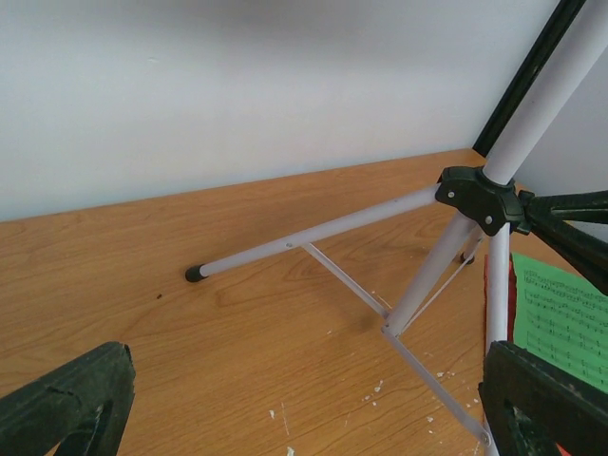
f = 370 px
Point (264,407) is at a depth of fourteen inches.
Point (595,120) is at a depth of twenty-seven inches.
Point (356,427) is at a depth of fourteen inches.
Point (261,100) is at a depth of twenty-one inches.
Point (387,294) is at a depth of nineteen inches.
Point (142,147) is at a depth of nineteen inches.
